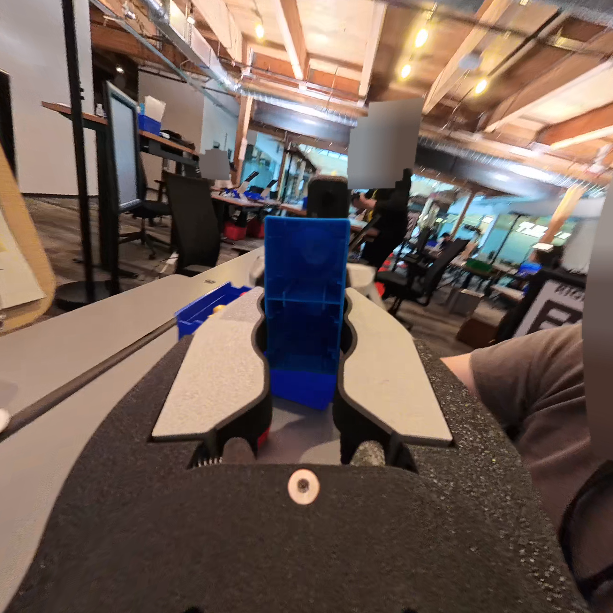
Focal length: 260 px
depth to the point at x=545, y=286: 26 in.
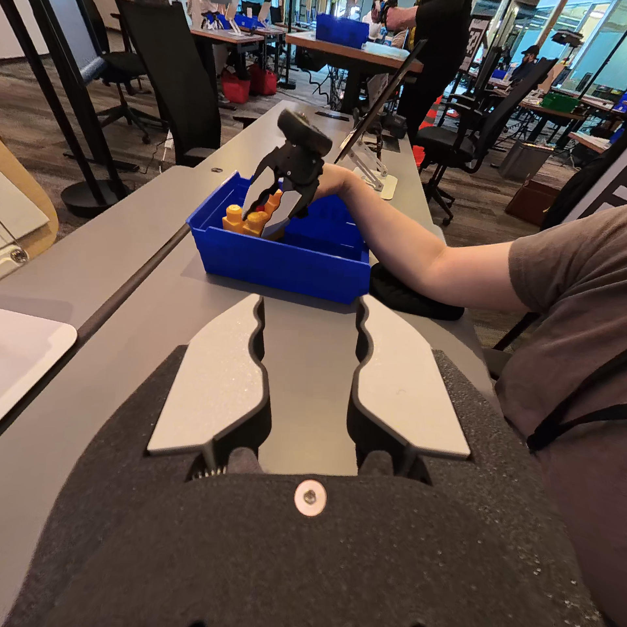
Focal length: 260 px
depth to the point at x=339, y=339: 16 in.
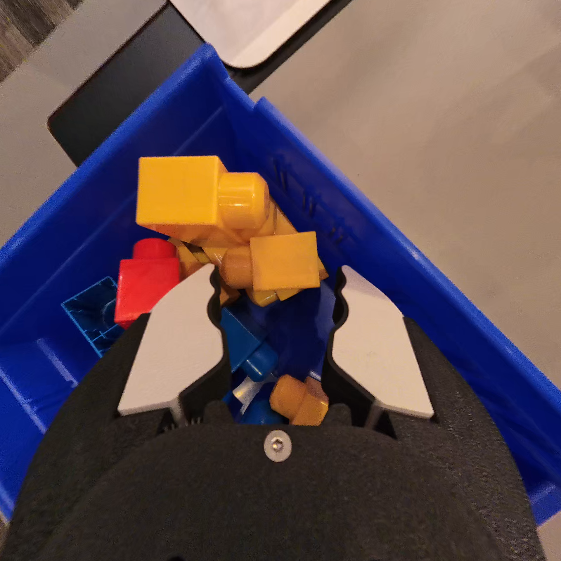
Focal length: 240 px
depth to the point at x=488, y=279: 7 in.
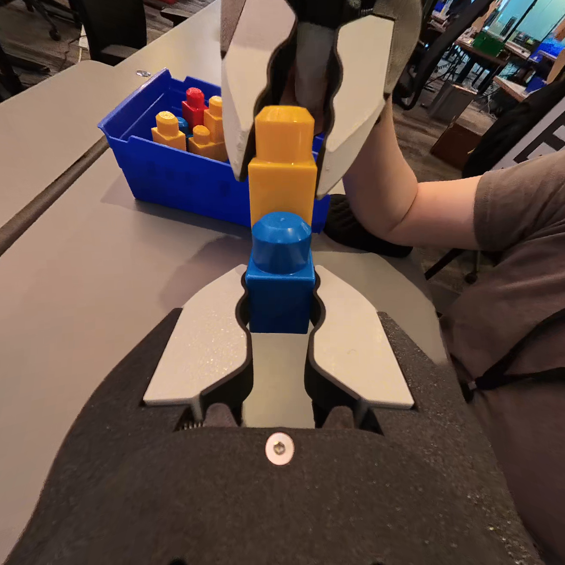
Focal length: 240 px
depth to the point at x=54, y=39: 74 in.
